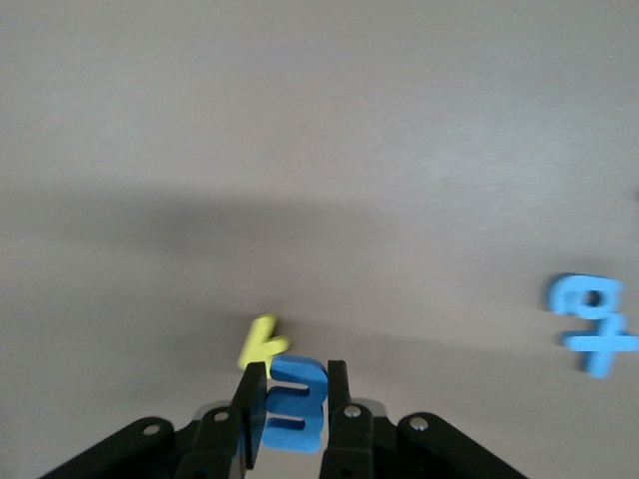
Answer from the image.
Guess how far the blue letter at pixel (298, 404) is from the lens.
14.3 cm
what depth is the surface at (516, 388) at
22.7 cm
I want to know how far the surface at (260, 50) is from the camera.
21.3 cm
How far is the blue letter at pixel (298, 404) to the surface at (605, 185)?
20.0 cm
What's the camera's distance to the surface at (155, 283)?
23.4 cm
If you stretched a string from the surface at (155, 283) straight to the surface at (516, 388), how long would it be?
22.6 cm
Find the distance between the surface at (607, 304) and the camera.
20.8 cm
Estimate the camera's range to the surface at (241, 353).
23.6 cm
